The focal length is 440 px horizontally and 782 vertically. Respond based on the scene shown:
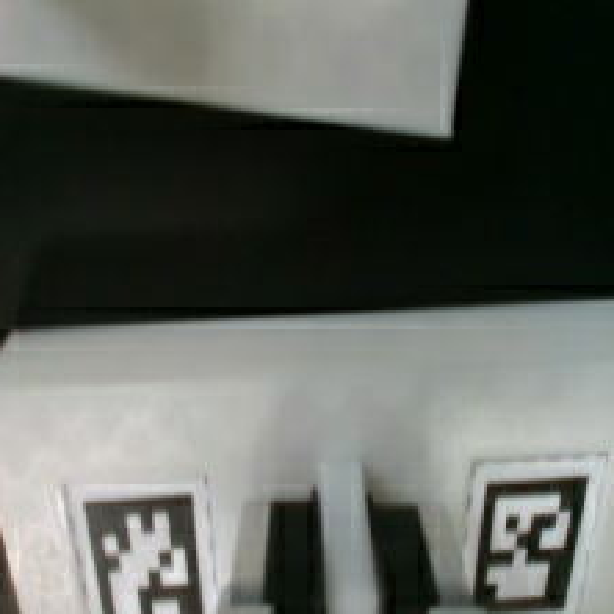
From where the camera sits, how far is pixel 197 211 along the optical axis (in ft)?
0.277

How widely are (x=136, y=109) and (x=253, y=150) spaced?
0.069 feet

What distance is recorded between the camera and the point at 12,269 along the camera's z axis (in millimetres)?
86

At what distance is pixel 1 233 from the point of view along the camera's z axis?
84mm

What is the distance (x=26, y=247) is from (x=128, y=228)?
0.065 ft

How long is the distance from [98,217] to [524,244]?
8.5 cm

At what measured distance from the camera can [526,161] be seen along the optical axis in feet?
0.279

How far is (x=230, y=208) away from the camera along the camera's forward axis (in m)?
0.085

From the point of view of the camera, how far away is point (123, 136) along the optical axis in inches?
3.16

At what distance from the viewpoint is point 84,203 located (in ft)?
0.273

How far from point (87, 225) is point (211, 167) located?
0.025 m

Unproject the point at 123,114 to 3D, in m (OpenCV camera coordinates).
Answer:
(-0.033, -0.019, 0.079)

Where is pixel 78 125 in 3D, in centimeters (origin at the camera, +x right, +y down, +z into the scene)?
(-4.1, -1.8, 7.9)

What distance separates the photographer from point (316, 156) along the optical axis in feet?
0.271

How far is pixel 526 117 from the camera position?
8.3cm

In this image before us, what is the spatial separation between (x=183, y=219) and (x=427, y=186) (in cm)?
4.8

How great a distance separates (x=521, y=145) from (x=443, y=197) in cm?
1.5

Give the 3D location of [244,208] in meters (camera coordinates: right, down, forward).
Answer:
(-0.012, -0.011, 0.085)
